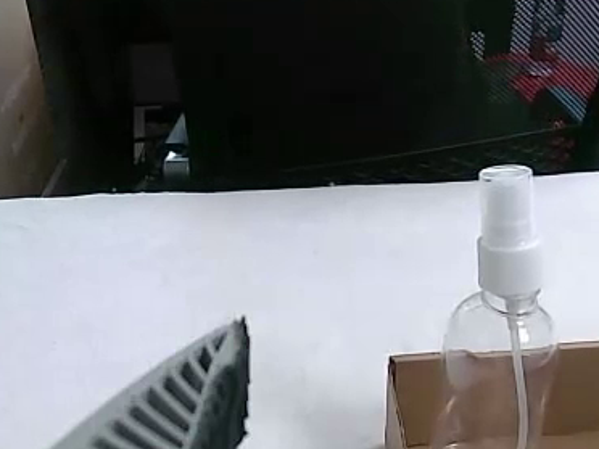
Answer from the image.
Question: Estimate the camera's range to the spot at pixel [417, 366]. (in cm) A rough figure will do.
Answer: 38 centimeters

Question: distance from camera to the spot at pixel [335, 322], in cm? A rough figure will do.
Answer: 48 centimeters

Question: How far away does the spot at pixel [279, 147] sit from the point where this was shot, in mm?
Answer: 799 millimeters

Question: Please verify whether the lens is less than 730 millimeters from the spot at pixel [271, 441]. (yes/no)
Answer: Yes

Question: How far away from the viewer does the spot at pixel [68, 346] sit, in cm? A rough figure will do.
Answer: 47 centimeters

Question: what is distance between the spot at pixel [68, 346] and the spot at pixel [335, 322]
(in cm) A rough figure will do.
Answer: 17 centimeters

